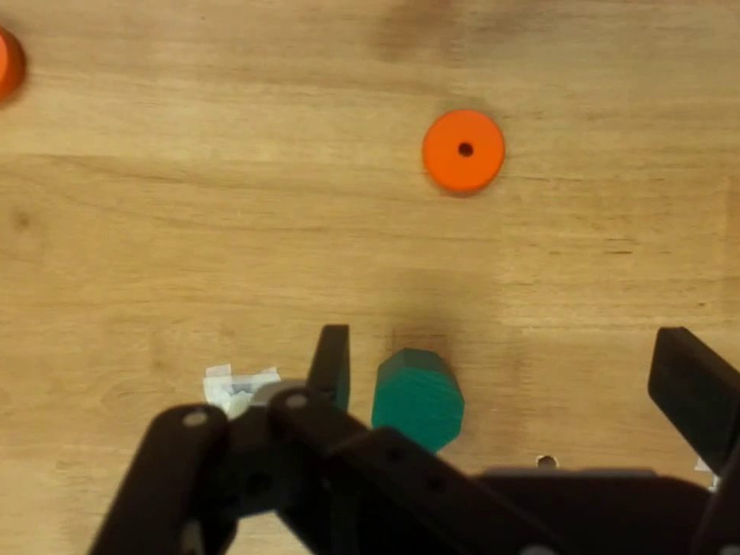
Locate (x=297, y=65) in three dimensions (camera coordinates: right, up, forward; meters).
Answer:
(-0.033, 0.099, 0.266)

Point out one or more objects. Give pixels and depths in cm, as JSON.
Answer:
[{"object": "green block", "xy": [416, 401], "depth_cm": 22.9}]

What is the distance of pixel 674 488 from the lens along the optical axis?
0.091 meters

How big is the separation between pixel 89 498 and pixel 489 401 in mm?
210

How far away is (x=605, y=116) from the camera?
0.857 feet

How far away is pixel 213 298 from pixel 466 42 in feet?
0.561

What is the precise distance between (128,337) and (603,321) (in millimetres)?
233

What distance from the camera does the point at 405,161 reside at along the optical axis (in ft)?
0.880

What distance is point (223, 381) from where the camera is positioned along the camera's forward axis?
28.4 cm

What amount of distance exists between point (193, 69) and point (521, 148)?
158 millimetres

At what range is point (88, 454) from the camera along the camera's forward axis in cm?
29.2

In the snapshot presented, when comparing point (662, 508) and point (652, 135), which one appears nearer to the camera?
point (662, 508)

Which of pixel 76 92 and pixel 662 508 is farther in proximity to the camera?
pixel 76 92

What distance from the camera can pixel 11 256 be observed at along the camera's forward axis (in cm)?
28.3

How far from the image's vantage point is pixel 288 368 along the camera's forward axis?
282 mm

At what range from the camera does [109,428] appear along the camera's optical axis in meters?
0.290

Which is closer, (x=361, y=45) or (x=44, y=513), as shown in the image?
(x=361, y=45)

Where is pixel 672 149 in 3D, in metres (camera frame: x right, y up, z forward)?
(0.143, 0.060, 0.261)
